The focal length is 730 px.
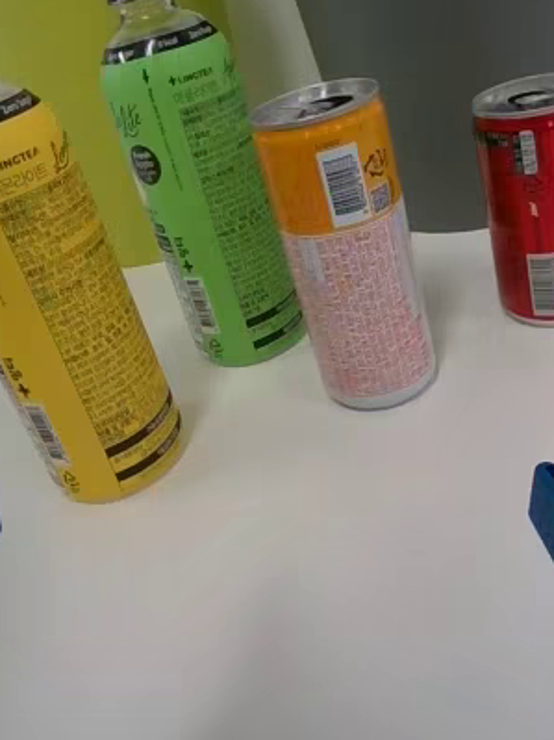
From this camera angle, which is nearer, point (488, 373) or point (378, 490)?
point (378, 490)

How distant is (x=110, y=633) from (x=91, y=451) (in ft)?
0.236

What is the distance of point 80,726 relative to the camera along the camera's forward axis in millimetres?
237

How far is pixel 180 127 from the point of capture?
309mm

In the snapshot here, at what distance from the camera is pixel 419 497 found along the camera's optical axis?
0.276 m

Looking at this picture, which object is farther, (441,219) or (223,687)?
(441,219)

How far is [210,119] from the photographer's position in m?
0.312

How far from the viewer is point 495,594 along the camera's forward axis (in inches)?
9.26

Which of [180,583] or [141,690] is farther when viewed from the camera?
[180,583]

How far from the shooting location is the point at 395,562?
25.5 cm

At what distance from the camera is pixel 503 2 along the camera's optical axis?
0.357 metres

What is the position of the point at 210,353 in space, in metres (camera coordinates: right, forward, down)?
(-0.035, 0.385, -0.010)

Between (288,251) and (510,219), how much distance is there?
0.333ft

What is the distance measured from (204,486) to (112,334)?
0.249ft

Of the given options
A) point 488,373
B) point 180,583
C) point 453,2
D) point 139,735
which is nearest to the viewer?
point 139,735

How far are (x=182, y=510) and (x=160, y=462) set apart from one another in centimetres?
2.6

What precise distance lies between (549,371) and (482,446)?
52mm

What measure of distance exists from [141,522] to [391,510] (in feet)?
0.336

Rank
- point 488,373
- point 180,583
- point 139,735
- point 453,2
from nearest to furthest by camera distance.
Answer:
point 139,735 → point 180,583 → point 488,373 → point 453,2

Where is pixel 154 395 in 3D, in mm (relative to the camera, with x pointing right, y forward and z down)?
(-52, 313, 10)

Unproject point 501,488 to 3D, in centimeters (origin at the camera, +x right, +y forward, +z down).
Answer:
(8.0, 26.9, 4.2)

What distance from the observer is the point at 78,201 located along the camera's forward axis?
26.5 cm

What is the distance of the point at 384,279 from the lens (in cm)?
28.8
